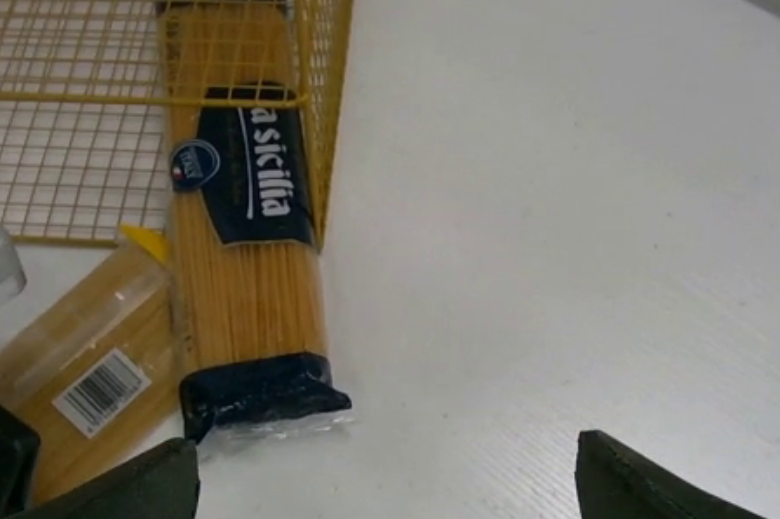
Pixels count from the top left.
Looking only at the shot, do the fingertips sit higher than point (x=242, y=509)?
yes
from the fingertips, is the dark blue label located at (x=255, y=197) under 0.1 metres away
no
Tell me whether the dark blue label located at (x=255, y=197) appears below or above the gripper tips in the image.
above
